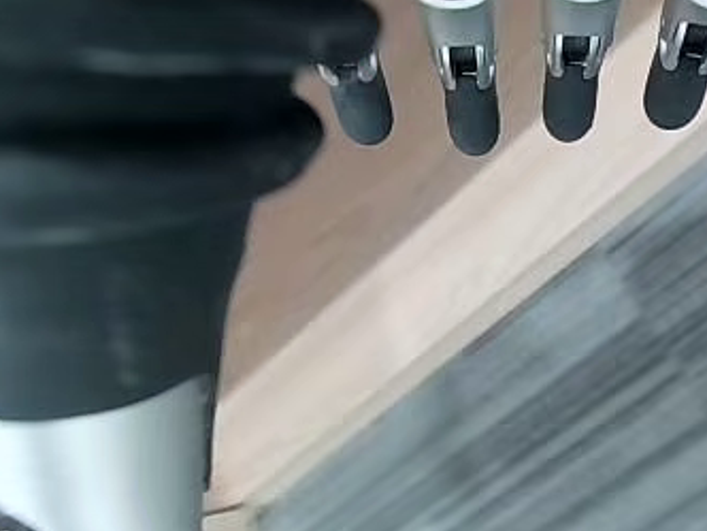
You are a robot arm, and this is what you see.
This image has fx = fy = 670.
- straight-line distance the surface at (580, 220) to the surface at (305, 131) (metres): 0.562
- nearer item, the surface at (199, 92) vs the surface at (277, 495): surface at (199, 92)
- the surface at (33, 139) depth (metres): 0.050
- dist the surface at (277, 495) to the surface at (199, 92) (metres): 0.769
